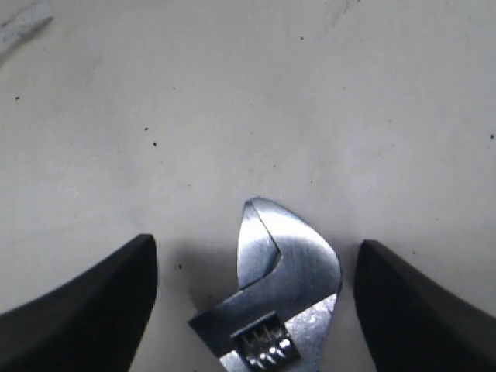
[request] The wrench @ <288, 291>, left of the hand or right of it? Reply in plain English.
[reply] For alignment with the wrench @ <288, 291>, the direction of travel is right.
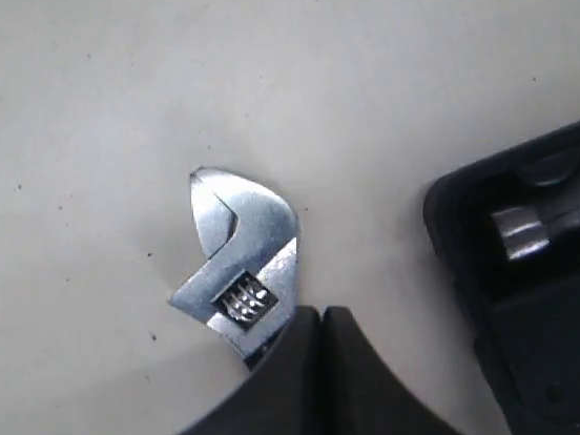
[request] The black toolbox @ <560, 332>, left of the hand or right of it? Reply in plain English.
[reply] For alignment with the black toolbox @ <560, 332>, the direction of travel is right.
